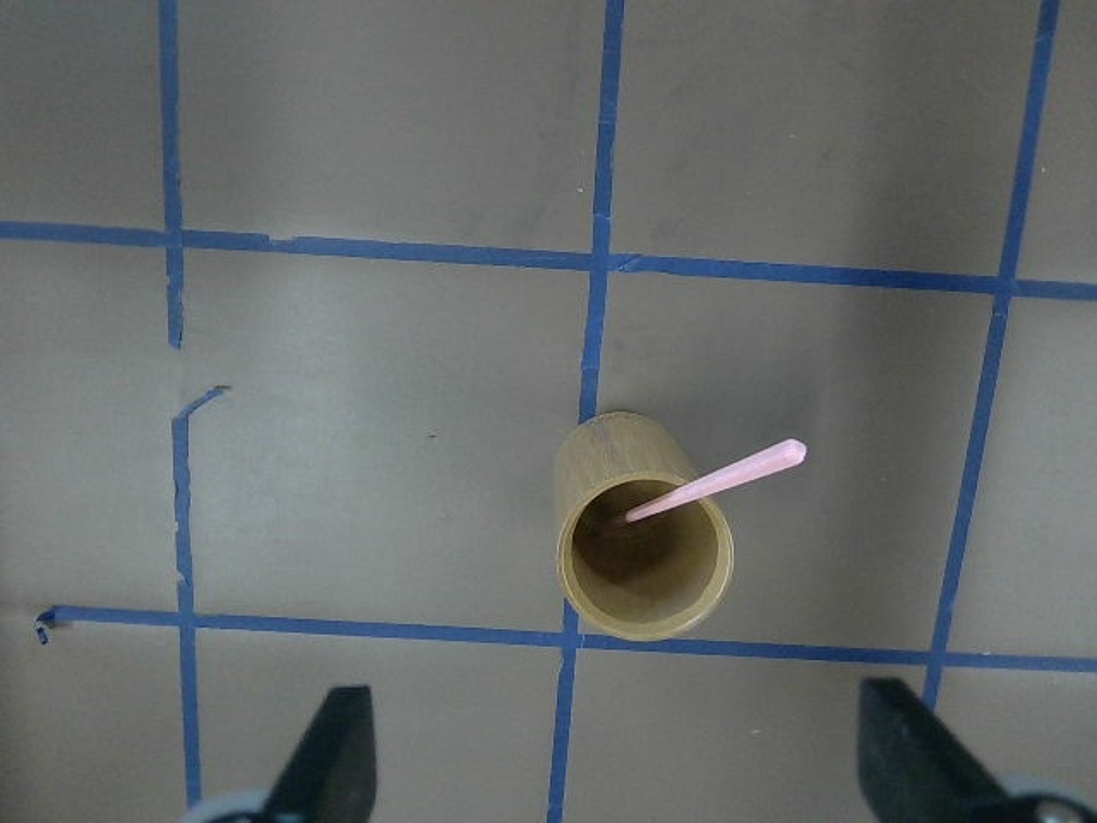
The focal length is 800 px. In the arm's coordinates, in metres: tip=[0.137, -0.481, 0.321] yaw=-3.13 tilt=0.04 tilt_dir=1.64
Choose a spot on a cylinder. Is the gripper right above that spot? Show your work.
Cylinder: at (648, 578)
Where the gripper would land: (573, 435)
Gap right in the picture ≈ 0.037 m
Gap up in the picture ≈ -0.071 m
Picture right, in the arm's axes = (cos(yaw), sin(yaw)) = (cos(-3.13), sin(-3.13)) = (-1.000, -0.012)
Picture up, in the arm's axes = (-sin(yaw), cos(yaw)) = (0.012, -1.000)
Move = gap right × picture right + gap up × picture up = 0.037 × (-1.000, -0.012) + (-0.071) × (0.012, -1.000) = (-0.038, 0.071) m
Target = tip + move = (0.137, -0.481) + (-0.038, 0.071) = (0.099, -0.410) m
Distance to move = √((-0.038)² + 0.071²) = 0.081 m
Lined up (within 0.02 m)? 0.081 ≥ 0.02, so no
